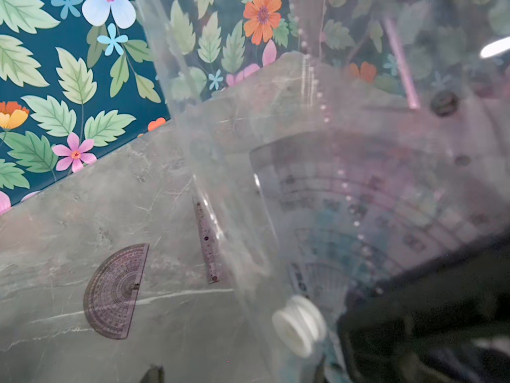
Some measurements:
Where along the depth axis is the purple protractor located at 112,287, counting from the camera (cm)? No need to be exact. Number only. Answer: 35
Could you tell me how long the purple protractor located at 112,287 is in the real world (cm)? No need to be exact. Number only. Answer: 9
